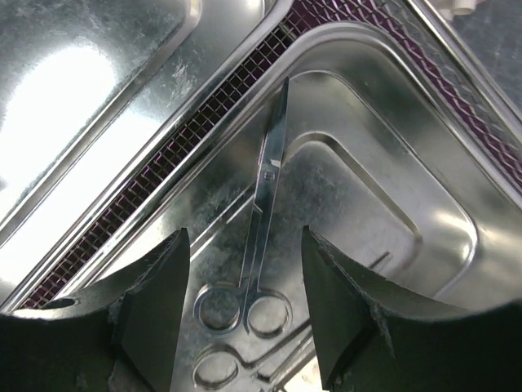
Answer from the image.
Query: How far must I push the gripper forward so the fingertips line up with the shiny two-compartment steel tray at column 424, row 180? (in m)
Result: about 0.041 m
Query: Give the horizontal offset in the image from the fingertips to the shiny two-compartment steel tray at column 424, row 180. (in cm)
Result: right: 9.3 cm
